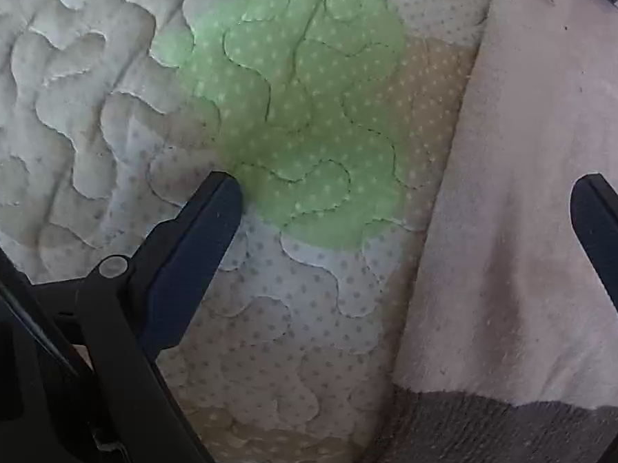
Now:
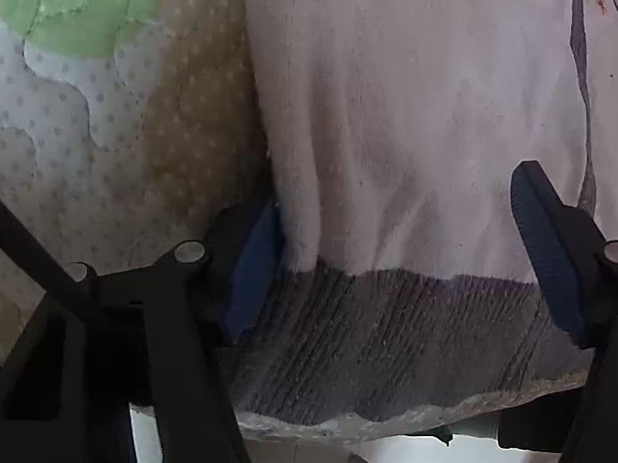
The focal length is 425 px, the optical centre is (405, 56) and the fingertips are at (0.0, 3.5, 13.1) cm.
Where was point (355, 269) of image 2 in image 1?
[520, 401]
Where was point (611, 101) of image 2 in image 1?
out of view
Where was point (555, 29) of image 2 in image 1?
out of view
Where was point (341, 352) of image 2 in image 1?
out of view
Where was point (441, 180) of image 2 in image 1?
[602, 333]
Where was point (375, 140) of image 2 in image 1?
[557, 307]
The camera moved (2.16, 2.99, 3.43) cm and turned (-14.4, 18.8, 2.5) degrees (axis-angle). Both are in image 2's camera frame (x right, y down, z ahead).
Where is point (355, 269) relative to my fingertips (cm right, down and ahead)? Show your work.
In image 1: (520, 401)
Lens distortion: too large to triangulate
Estimated depth ≈ 11.9 cm
Right of the camera ≈ -1.5 cm
Down from the camera ≈ 6.6 cm
Offset = (right, down, depth) − fingertips = (-1.5, 6.6, 11.9) − (0.0, 3.5, 13.1) = (-1.5, 3.1, -1.2) cm
Between the fingers? no
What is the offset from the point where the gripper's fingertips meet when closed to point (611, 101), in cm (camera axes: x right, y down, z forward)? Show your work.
In image 1: out of view, so can't triangulate
Estimated depth ≈ 27.8 cm
Right of the camera ≈ 14.8 cm
Down from the camera ≈ 3.2 cm
Offset = (right, down, depth) − fingertips = (14.8, 3.2, 27.8) − (0.0, 3.5, 13.1) = (14.8, -0.3, 14.7) cm
Between the fingers? no
